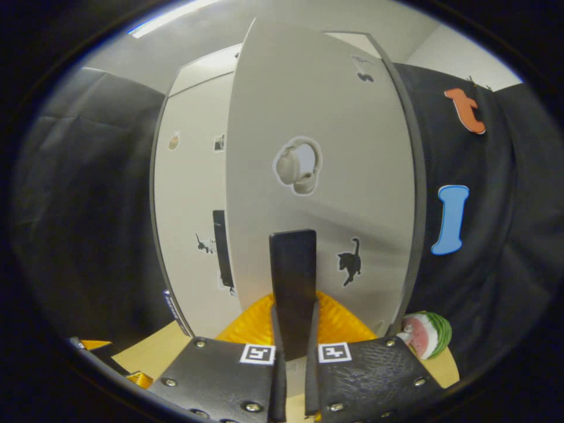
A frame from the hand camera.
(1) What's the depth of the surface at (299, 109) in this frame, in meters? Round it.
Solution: About 0.15 meters.
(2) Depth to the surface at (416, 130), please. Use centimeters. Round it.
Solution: About 16 centimeters.
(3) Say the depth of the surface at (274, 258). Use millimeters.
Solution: About 125 millimeters.
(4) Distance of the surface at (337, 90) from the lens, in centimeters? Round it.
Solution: About 15 centimeters.
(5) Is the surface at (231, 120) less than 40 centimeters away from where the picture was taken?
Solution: Yes.
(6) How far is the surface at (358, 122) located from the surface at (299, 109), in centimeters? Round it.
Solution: About 6 centimeters.
